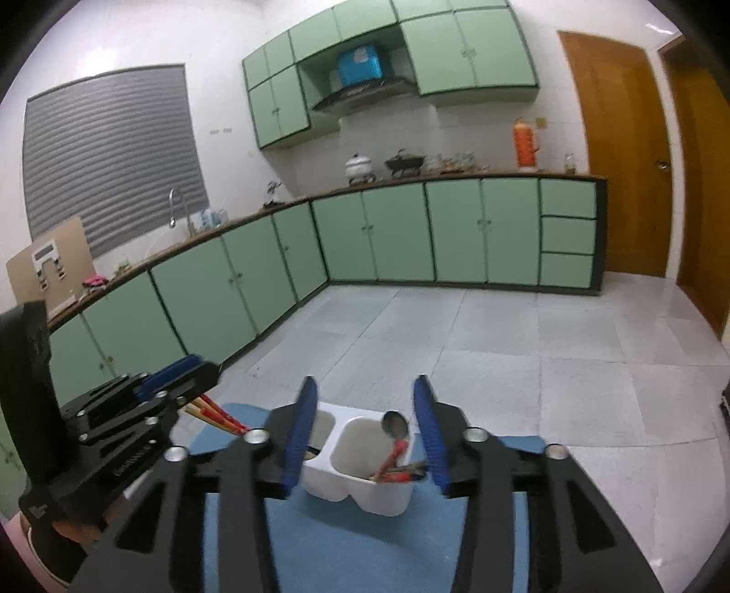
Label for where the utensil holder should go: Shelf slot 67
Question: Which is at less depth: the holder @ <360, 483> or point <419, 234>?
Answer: the holder @ <360, 483>

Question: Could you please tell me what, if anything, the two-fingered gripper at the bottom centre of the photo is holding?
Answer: Its fingers are open and it doesn't appear to be holding anything.

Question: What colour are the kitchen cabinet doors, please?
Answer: Light green

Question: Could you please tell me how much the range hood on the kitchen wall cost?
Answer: I'm sorry, but I can't tell the range hood's price from this photo.

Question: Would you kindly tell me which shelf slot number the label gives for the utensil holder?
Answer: Shelf slot 67

